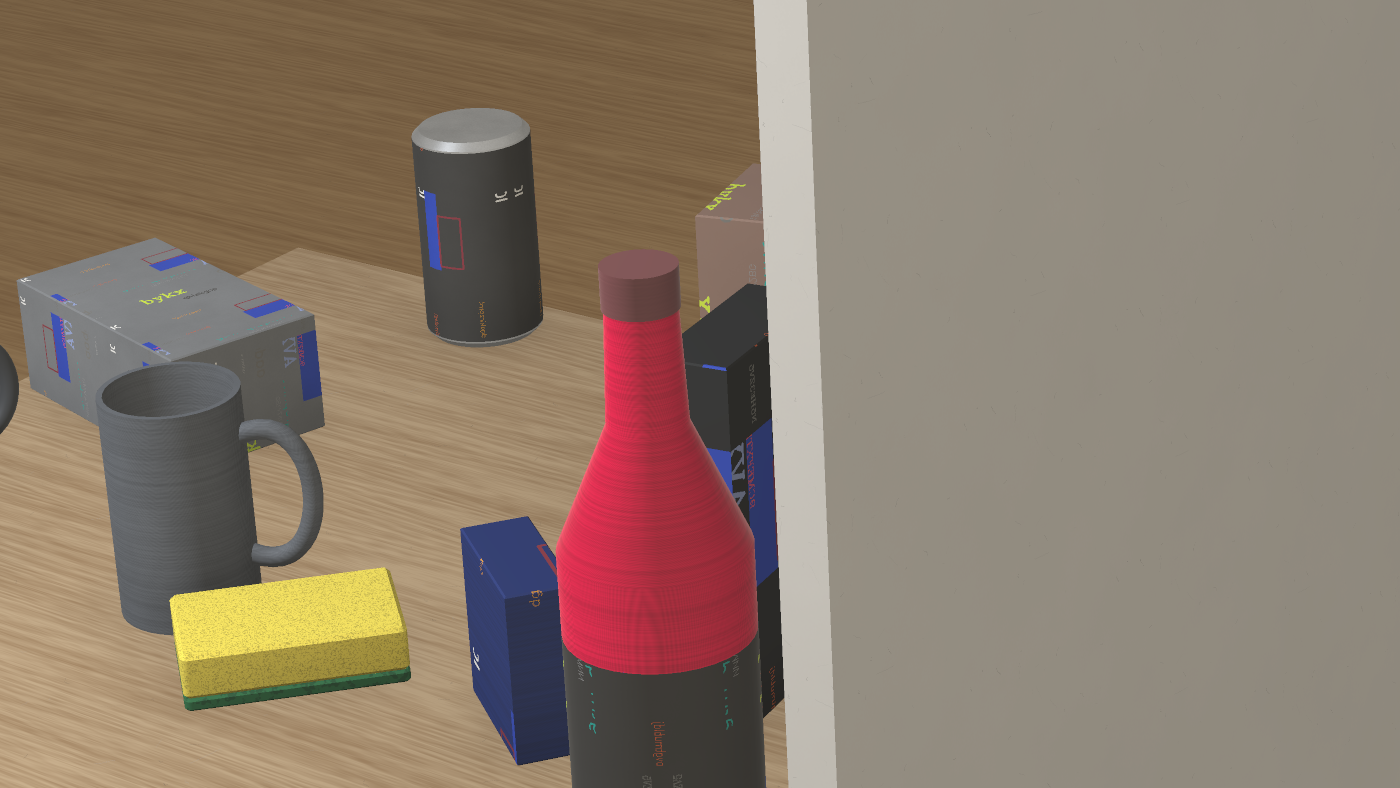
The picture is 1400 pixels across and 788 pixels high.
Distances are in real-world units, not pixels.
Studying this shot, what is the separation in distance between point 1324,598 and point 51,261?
2.735 metres

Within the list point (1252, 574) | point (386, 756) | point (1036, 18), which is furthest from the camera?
point (386, 756)

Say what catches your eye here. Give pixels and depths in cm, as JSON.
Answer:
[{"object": "mug", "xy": [189, 486], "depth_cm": 174.7}]

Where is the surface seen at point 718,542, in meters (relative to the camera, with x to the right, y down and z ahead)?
(0.007, 0.056, 1.391)

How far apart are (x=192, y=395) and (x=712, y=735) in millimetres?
478

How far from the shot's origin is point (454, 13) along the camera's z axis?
15.844ft

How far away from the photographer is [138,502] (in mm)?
1752

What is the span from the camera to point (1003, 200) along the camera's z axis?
4.100ft

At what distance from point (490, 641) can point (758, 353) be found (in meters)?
0.180

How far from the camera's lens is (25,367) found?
380.1 cm

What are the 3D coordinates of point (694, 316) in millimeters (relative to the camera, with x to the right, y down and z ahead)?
(-6, -80, 3840)

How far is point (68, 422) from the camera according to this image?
201.8cm

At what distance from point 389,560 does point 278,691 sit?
14.8 centimetres

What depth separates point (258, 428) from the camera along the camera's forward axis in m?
1.759

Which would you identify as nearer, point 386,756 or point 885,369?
point 885,369

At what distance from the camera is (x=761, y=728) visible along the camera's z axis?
1.441m

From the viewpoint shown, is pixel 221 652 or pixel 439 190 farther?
pixel 439 190

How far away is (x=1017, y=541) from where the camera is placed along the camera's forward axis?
4.283 ft
